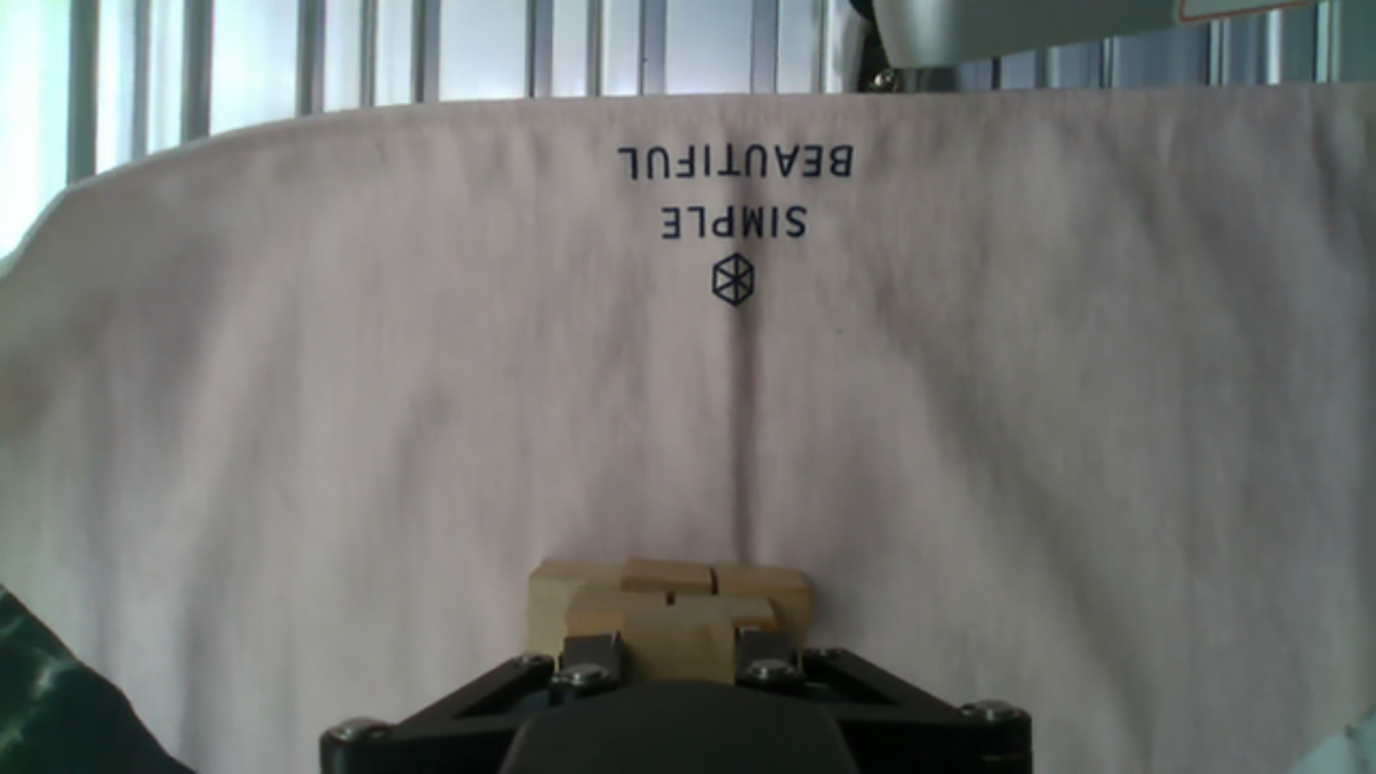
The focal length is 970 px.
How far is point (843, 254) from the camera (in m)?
0.345
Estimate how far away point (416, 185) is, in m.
0.339
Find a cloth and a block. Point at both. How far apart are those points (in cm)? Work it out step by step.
Cloth: at (390, 375), depth ≈ 34.2 cm
Block: at (637, 572), depth ≈ 32.8 cm
Offset in the image plane ≈ 11.0 cm
Depth offset = 34.2 - 32.8 = 1.4 cm
Straight-line distance = √(offset in the image plane² + depth offset²) = √(11.0² + 1.4²) = 11.1 cm
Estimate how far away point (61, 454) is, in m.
0.340
